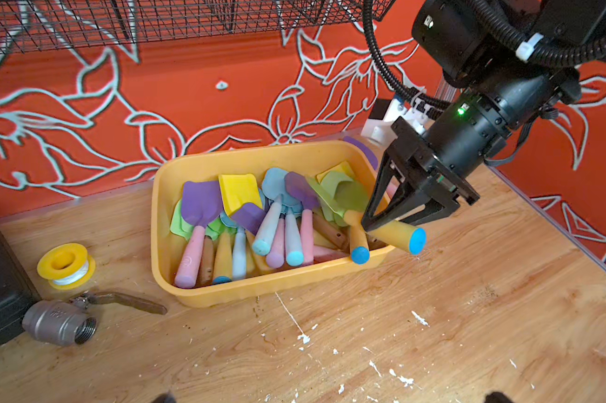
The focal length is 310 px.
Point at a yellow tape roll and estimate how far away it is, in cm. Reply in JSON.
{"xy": [67, 267], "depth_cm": 42.6}
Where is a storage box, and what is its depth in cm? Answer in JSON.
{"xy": [305, 158], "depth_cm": 57.3}
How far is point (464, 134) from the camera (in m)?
0.272
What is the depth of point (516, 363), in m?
0.447
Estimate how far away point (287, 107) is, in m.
0.646
